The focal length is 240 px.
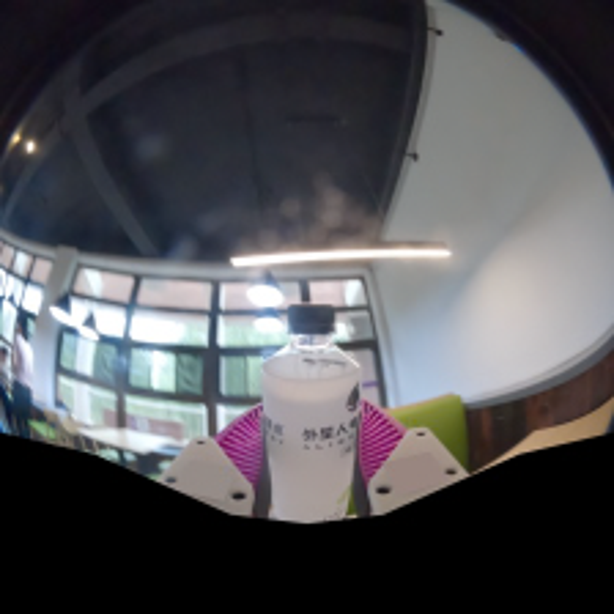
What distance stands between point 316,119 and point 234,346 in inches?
112.67

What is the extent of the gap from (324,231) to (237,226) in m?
1.172

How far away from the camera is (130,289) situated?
111.88 inches

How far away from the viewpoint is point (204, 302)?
3165mm

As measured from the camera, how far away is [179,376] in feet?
8.768

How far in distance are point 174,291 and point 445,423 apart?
352.4 cm

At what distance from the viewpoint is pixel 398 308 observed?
105.55 inches

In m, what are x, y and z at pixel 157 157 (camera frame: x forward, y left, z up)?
(1.775, 1.612, 1.581)

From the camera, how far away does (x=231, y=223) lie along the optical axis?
2836mm

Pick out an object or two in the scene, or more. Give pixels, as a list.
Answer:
- white plastic bottle (316,434)
- long strip light (344,256)

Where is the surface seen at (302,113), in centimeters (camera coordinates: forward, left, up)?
(173.8, 5.4, 184.2)

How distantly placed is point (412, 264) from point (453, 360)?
3.492ft

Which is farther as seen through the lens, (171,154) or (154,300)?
(154,300)

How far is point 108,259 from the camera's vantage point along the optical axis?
257.7 cm

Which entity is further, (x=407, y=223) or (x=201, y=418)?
(x=201, y=418)

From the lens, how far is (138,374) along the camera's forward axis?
249.0 cm

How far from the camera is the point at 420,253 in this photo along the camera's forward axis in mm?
1236

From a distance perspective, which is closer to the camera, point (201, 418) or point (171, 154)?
point (171, 154)
